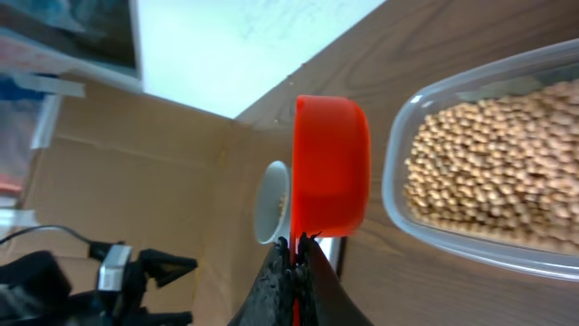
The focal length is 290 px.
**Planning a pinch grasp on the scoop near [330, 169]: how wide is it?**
Approximately 0.027 m.

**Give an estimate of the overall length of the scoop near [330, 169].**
Approximately 0.053 m.

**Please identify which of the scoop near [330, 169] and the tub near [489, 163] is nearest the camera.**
The scoop.

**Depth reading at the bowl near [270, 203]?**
Approximately 0.479 m.

